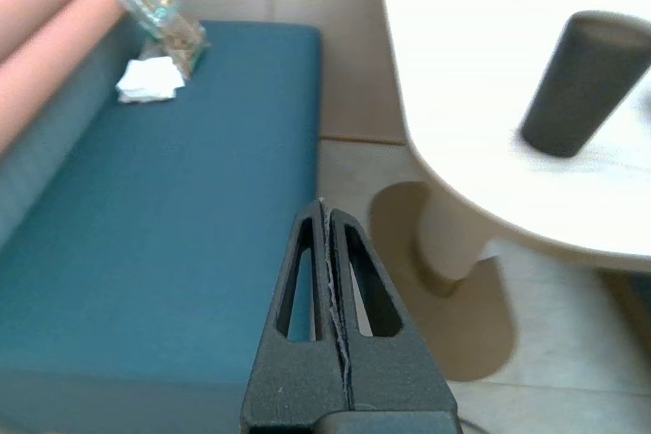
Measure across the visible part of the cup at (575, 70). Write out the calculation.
True size ≈ 7.6 cm
Opposite edges: (553, 52), (617, 105)
Apparent size = √((617 - 553)² + (105 - 52)²) = 83 px
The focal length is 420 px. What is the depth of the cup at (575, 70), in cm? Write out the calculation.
Depth = focal length × true size / apparent size = 420 × 7.6 / 83 = 38.5 cm
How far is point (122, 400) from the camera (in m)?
0.628
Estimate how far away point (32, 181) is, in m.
0.759
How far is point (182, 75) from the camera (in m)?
1.073
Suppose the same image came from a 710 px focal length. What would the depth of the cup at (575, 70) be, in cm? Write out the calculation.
Depth = focal length × true size / apparent size = 710 × 7.6 / 83 = 65.0 cm
